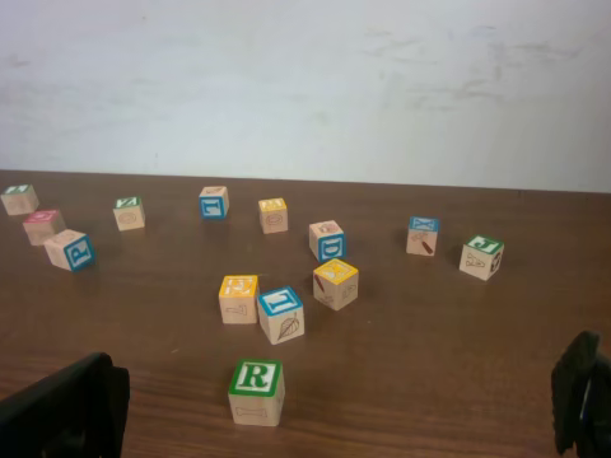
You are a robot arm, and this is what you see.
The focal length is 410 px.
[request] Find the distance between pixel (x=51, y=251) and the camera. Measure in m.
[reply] Estimated at 0.440 meters.
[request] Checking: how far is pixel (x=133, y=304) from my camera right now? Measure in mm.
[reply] Looks like 393 millimeters.
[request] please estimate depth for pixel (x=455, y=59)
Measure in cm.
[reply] 52.0 centimeters from the camera.
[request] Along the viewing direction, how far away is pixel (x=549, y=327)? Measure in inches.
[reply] 13.5 inches or so.
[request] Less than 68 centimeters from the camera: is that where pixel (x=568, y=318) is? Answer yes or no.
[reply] yes
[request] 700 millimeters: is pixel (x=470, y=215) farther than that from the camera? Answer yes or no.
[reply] no
